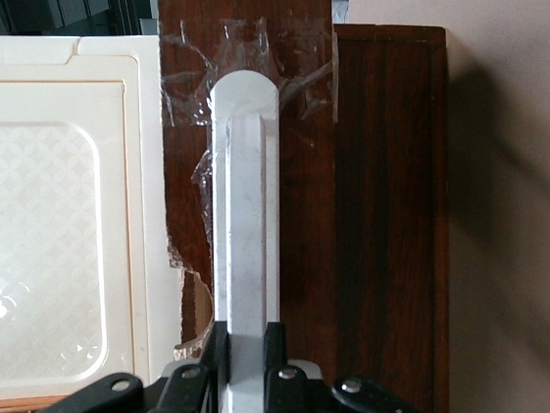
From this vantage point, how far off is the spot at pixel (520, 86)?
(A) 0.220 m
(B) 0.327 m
A
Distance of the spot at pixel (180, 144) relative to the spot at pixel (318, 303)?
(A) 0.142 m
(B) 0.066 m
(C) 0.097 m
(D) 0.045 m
C
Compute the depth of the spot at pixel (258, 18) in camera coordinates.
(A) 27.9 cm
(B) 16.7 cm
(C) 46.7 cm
B
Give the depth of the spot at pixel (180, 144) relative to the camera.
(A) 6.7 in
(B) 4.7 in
A
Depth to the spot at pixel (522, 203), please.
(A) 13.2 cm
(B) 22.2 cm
B
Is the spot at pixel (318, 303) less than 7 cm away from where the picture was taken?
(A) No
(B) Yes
A
